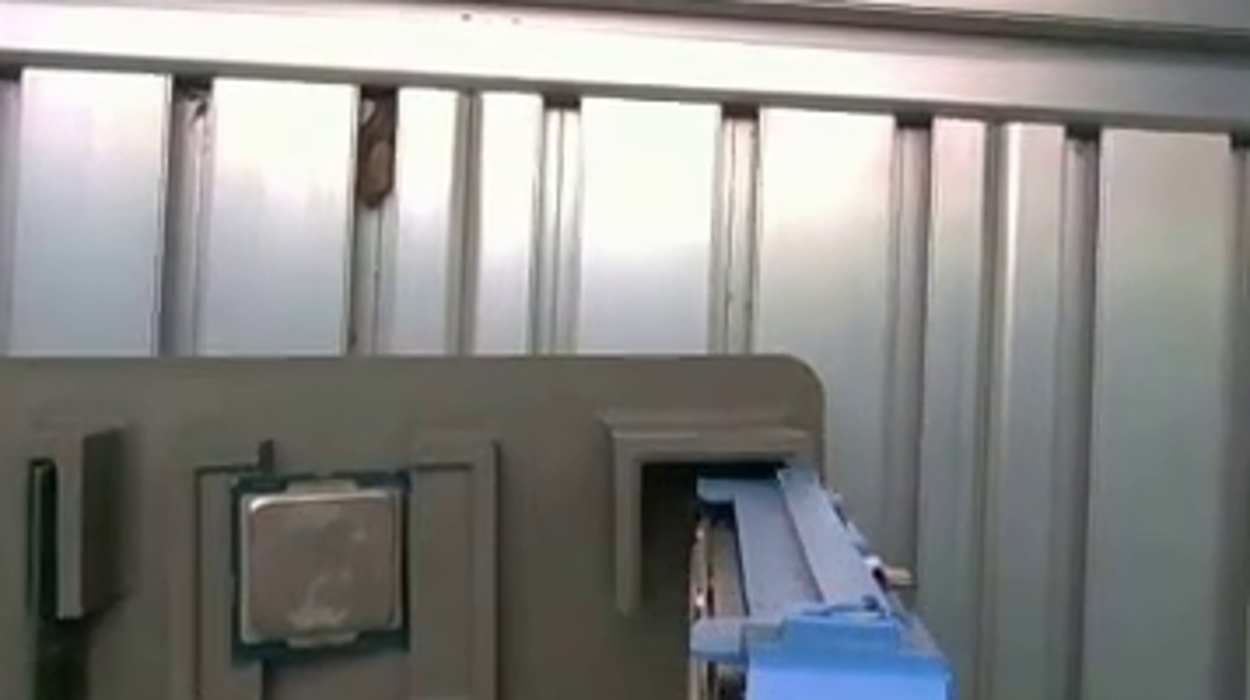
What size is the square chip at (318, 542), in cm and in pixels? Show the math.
Actual size: about 3.5 cm
Opposite edges: (318, 477), (318, 649)
Size in the image = 649 - 477 = 172 px
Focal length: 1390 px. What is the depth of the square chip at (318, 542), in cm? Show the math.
Distance = focal length * actual size / size in the image = 1390 * 3.5 / 172 = 28.3 cm
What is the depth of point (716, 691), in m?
0.14
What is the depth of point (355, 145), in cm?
30.4
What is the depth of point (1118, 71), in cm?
32.3
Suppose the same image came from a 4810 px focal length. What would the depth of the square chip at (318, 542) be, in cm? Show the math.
Distance = focal length * actual size / size in the image = 4810 * 3.5 / 172 = 97.9 cm
